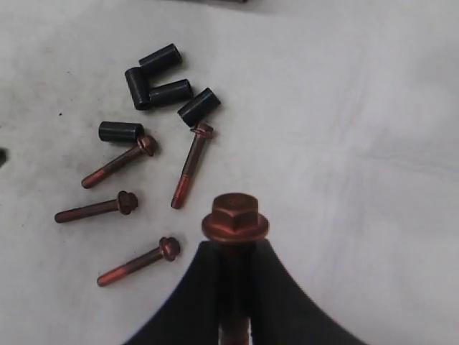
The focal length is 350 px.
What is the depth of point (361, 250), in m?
0.260
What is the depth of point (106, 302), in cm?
29.0
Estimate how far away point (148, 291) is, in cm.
28.5
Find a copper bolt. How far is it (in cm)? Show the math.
Position in the image: (169, 249)
Edge pixels: (114, 282), (178, 242)
Apparent span = sqrt((178 - 114)**2 + (282 - 242)**2) = 75 px
Actual span ~ 6.4 cm
Depth = focal length * actual span / apparent span = 350 * 6.4 / 75 = 29.9 cm
